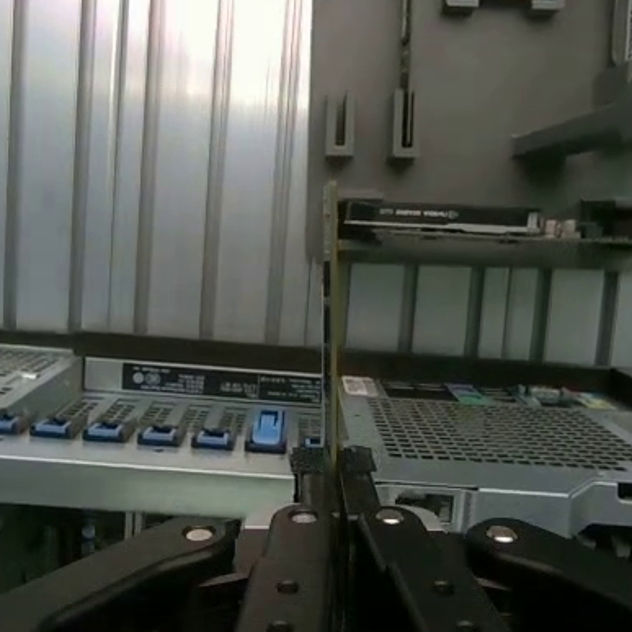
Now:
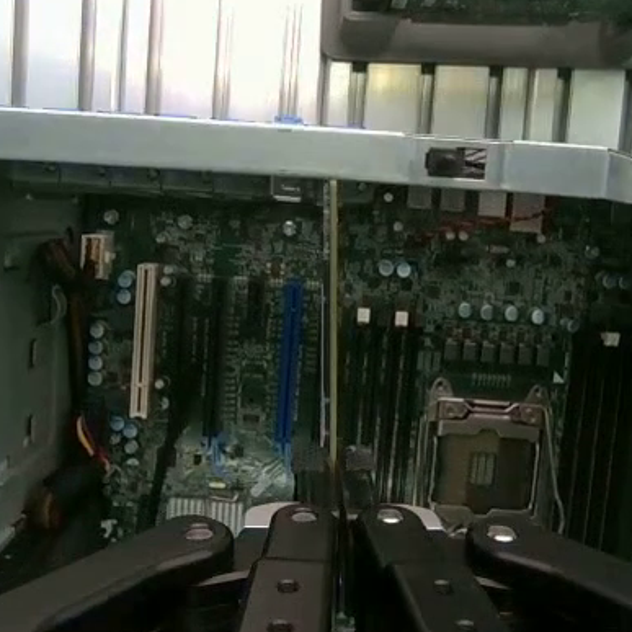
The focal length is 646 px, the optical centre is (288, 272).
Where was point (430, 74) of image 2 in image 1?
[413, 271]
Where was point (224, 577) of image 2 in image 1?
on the gripper
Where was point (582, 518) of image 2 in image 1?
out of view
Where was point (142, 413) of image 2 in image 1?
hidden
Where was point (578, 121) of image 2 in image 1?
[559, 313]
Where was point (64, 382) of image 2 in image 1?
hidden
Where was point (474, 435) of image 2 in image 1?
hidden
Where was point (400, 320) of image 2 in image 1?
hidden
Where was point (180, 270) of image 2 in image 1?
hidden
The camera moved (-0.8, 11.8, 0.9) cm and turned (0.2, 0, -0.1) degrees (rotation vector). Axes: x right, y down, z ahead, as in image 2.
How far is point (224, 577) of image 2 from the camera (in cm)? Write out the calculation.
Same point in image 1: it moves with the camera, so can't triangulate
Estimated depth ≈ 9.6 cm
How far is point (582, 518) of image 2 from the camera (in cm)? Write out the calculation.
Same point in image 1: out of view, so can't triangulate
Estimated depth ≈ 36.9 cm
